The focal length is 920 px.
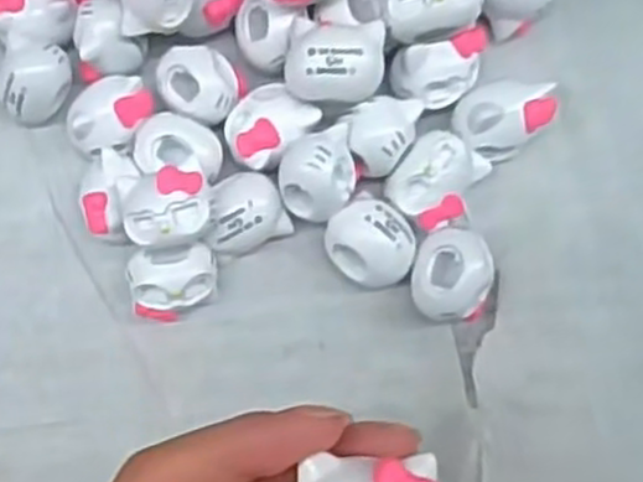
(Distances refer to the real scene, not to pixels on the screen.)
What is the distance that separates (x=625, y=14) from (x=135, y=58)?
0.140 meters

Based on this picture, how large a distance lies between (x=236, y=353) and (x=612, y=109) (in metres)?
0.126

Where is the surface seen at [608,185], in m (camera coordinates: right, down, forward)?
(0.076, -0.014, 0.287)

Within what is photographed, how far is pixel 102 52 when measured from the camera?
0.866 ft

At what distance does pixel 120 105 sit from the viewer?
0.261 metres

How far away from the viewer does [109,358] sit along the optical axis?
0.857 feet

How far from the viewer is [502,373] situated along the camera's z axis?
0.888ft

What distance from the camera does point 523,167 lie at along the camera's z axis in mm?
289

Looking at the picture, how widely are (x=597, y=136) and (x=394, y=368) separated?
0.087 m

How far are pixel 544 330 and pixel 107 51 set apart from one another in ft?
0.477

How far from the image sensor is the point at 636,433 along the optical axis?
270mm

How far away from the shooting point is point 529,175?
28.8cm

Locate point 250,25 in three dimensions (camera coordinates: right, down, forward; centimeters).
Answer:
(-2.3, -6.1, 27.6)

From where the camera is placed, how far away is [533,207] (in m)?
0.287

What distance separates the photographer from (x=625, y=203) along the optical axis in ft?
0.938

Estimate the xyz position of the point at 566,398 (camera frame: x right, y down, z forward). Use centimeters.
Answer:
(6.3, 4.4, 27.0)
